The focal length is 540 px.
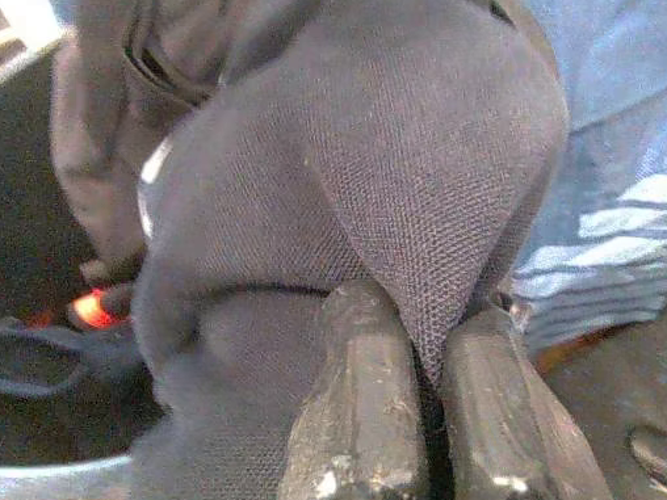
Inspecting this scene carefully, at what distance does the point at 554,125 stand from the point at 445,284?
49mm

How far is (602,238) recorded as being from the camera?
0.508 metres

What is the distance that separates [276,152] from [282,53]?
0.037m

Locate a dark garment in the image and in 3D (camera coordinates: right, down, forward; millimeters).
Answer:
(376,166), at (8, -15, 94)

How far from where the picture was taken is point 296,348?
0.324 ft

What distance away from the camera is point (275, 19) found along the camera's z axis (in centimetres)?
14.5

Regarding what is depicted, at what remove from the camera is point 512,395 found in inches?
2.50

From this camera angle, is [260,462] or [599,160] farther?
[599,160]

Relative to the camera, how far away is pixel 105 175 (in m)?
0.246

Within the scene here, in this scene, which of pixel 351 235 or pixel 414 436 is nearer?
pixel 414 436

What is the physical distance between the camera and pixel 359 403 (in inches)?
2.50

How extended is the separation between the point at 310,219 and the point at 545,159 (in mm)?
47

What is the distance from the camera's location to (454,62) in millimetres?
105

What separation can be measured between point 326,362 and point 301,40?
0.087 meters

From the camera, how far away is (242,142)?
0.117 m

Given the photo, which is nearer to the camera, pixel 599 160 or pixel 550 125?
pixel 550 125

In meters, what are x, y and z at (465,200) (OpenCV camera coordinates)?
(0.021, -0.008, 0.085)

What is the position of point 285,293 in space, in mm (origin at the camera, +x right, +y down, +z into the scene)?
(-9, 9, 106)
